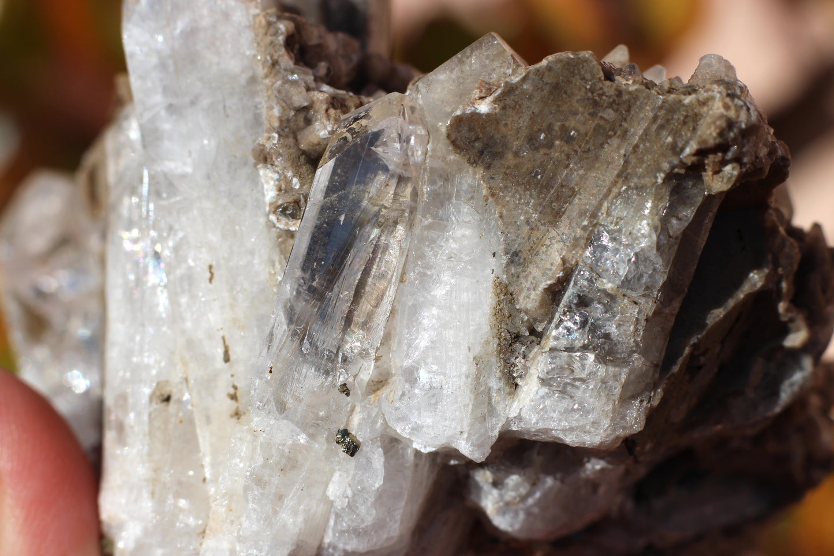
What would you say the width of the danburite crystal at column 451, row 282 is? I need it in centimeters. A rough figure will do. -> 1 cm.
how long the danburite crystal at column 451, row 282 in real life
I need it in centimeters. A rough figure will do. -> 4 cm.
